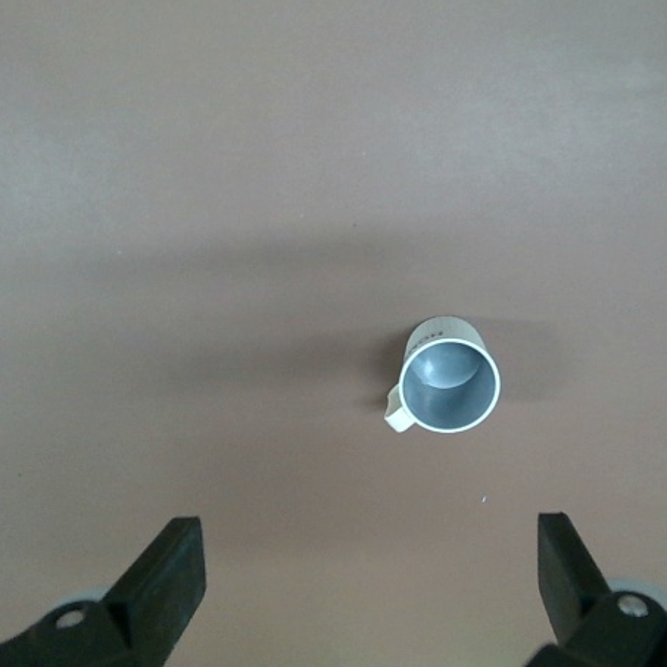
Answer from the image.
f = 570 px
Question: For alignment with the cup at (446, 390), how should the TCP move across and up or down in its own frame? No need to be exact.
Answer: 5 cm right and 6 cm down.

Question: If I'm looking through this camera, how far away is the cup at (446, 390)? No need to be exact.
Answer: 56 cm.

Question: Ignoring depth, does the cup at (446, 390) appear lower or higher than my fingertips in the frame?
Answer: Higher.

